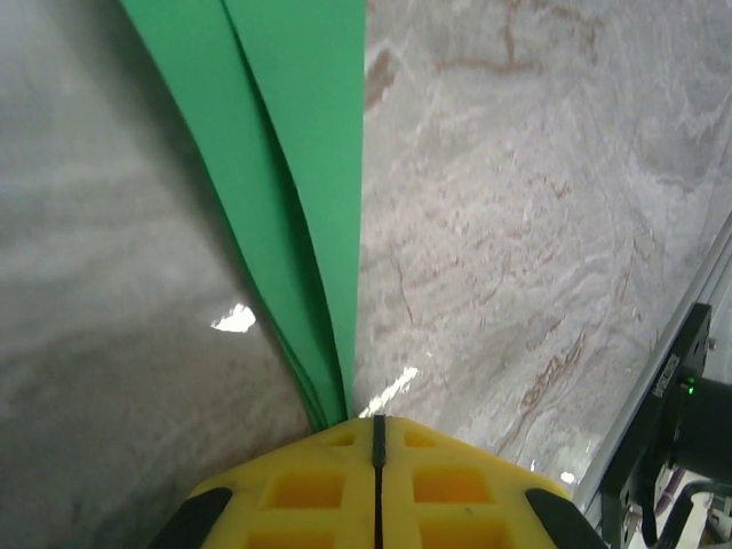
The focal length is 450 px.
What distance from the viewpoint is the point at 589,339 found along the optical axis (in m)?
0.187

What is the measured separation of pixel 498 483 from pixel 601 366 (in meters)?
0.167

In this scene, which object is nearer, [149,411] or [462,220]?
[149,411]

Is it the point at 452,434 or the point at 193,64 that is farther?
the point at 452,434

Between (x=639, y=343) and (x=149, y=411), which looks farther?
(x=639, y=343)

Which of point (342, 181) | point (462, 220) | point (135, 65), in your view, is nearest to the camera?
point (135, 65)

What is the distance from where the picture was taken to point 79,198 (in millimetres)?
53

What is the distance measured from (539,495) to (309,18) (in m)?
0.075

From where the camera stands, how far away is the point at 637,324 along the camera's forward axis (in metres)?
0.239

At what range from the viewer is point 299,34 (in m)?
0.064

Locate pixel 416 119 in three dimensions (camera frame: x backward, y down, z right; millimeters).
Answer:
(-91, -32, 9)

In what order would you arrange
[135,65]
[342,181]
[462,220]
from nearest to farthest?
[135,65], [342,181], [462,220]

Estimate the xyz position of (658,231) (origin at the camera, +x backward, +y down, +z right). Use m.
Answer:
(-0.236, -0.023, 0.152)

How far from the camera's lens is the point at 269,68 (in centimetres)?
6.1

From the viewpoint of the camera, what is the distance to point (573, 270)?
163 millimetres

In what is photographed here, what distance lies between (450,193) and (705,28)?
23.4 cm

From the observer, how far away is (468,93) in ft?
0.333

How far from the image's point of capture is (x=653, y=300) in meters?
0.254

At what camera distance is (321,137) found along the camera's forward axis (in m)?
0.070

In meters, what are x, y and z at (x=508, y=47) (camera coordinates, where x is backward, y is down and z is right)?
(-0.109, -0.056, 0.034)

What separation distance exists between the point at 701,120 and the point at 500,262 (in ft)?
0.760

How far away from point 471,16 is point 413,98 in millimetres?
27
